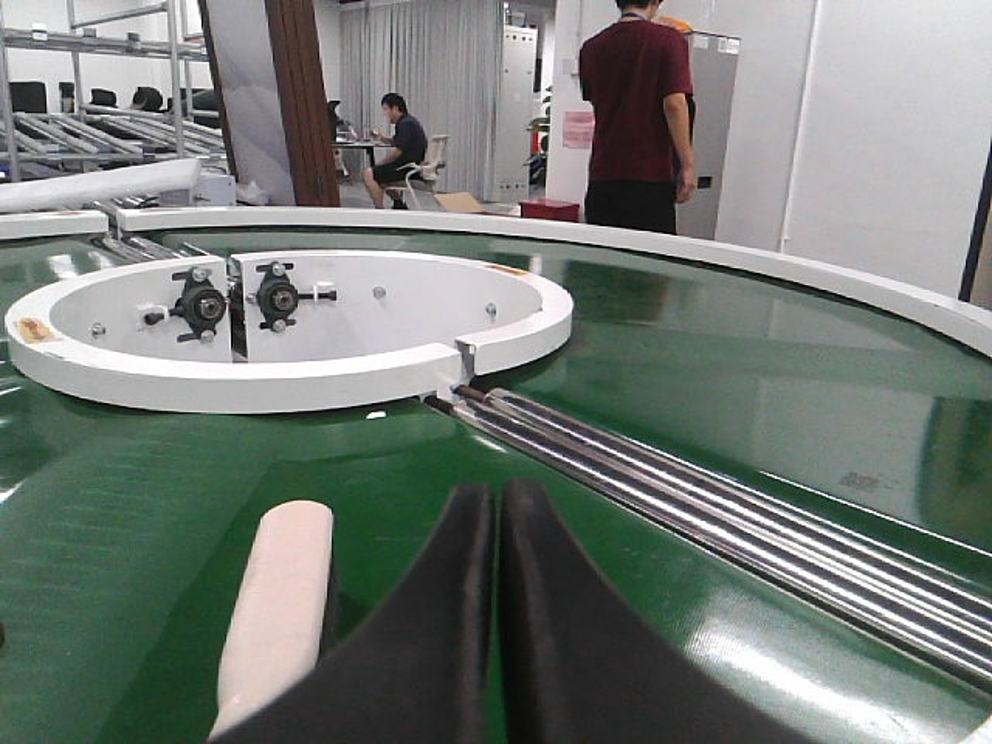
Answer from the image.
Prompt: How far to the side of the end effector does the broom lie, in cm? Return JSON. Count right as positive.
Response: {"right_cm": -8.8}

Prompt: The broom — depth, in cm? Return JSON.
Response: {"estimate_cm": 32.5}

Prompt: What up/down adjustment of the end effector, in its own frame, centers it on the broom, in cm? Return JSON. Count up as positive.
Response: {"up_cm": -14.9}

